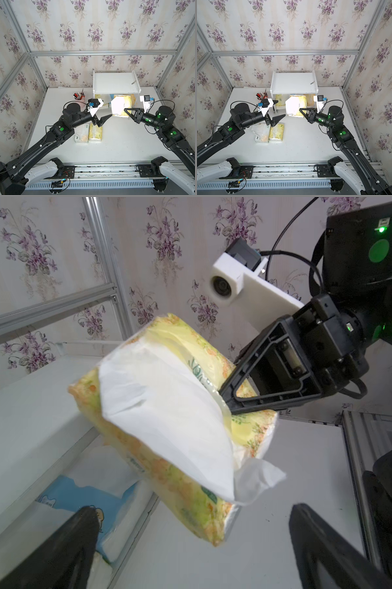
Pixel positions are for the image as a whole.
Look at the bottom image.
Say whether the arm needs to shift left or right to align with the blue pack at column 88, row 495.
Left.
If we only count the gripper's forward direction, how far is the blue pack at column 88, row 495 from the fingertips in inches?
About 5.1 inches.
